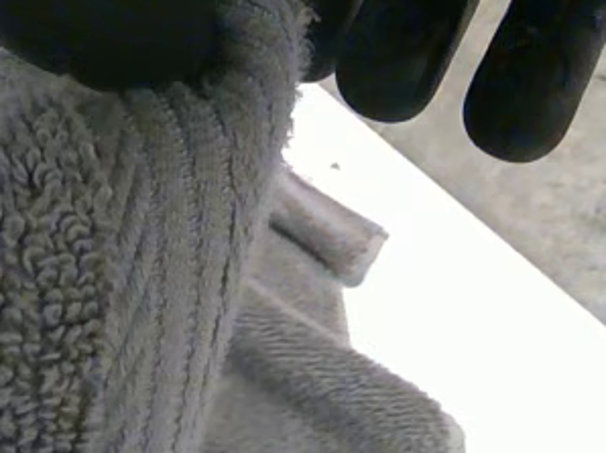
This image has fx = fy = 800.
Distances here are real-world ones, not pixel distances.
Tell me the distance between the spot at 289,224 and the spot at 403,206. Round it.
About 26 cm, straight-line.

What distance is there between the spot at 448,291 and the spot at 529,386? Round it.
It's about 9 cm.

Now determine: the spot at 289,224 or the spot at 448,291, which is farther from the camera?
My answer is the spot at 448,291.

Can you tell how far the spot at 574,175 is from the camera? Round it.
I'd estimate 71 cm.

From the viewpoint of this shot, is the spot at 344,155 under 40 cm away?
No.

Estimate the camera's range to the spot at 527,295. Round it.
69 cm or so.

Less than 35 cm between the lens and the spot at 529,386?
No.

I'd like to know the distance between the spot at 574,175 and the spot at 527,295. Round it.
12 cm or so.

